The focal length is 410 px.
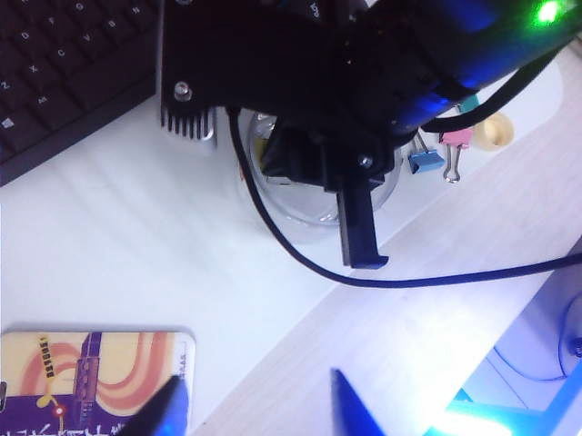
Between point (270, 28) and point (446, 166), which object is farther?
point (446, 166)

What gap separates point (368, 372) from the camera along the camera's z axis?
1.171ft

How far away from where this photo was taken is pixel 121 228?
0.27 metres

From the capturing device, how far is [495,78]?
153 mm

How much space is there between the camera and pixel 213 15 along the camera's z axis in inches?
6.60

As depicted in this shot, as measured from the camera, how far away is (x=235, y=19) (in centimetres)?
17.0

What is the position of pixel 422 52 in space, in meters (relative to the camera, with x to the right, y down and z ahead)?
(0.046, -0.062, 0.154)

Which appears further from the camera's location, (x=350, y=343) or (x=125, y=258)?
(x=350, y=343)

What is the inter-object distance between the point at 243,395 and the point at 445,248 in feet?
0.76

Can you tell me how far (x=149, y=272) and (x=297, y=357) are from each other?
145mm

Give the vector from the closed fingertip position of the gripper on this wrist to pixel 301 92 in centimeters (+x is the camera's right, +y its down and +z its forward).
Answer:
(1.0, -9.3, 8.4)

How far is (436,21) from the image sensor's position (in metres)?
0.14

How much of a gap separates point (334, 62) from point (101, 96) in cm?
16.6

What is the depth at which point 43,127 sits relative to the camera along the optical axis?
0.834 feet

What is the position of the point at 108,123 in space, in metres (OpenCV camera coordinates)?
(-0.127, -0.063, 0.276)

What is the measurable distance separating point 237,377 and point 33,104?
0.21 metres

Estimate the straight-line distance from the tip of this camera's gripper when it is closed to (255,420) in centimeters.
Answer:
26.0

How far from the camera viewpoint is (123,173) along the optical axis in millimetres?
280

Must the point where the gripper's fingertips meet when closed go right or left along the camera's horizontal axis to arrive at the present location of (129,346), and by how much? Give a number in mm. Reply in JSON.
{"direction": "left", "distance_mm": 95}

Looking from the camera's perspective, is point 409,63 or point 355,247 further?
point 355,247

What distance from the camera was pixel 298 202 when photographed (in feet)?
1.01

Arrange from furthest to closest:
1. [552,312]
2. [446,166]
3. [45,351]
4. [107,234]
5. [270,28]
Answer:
[552,312] > [446,166] > [107,234] > [45,351] > [270,28]

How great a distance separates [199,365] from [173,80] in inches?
7.29

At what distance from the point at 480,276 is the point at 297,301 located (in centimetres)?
21.1

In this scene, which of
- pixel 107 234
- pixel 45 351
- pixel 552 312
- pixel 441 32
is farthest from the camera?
pixel 552 312

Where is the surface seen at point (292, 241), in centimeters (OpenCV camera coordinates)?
(-0.5, 1.6, 30.4)

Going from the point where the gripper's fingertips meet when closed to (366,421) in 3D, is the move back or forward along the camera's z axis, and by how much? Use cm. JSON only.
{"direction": "back", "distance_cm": 1.7}
